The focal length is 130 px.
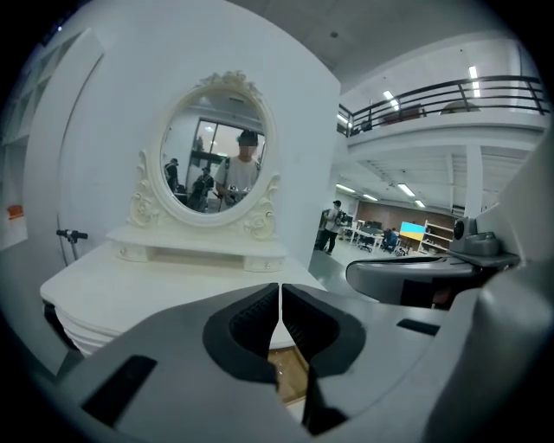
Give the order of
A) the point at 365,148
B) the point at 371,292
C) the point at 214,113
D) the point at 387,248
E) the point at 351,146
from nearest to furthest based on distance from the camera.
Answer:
the point at 371,292 → the point at 214,113 → the point at 365,148 → the point at 351,146 → the point at 387,248

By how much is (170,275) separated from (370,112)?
4.046m

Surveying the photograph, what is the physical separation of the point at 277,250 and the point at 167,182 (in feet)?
1.879

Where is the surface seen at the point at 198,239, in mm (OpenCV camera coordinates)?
(-330, 84, 486)

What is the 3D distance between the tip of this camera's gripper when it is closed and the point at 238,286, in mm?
368

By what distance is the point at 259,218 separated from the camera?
0.580 meters

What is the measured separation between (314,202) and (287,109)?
0.530m

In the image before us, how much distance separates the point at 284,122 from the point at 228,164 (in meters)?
0.352

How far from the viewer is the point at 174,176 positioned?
18.30 inches

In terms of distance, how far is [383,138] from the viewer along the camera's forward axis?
1767mm

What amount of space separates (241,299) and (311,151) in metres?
0.760

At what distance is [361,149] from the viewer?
87.08 inches

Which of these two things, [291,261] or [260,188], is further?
[291,261]

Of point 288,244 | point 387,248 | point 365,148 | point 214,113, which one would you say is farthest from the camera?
point 387,248

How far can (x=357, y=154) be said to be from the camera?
2320 millimetres

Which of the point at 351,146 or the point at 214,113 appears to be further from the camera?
the point at 351,146

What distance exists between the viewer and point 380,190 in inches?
163.03

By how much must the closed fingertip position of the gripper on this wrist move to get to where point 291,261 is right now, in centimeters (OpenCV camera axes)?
(5.9, 17.3, 55.9)

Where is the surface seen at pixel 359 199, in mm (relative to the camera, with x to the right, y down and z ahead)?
(3320, -805, 4829)

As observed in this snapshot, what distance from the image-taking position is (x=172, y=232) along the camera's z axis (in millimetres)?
458

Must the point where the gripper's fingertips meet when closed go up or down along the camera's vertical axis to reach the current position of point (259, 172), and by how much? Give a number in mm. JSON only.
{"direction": "up", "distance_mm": 262}

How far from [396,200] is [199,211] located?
6178 mm

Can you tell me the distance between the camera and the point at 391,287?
0.075 meters

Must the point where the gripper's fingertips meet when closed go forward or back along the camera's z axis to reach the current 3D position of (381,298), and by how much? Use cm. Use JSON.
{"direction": "back", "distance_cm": 2.9}

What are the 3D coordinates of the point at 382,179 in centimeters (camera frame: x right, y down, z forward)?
(303.9, -116.3, 316.3)

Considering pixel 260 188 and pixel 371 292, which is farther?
pixel 260 188

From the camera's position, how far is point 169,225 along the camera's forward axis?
1.488ft
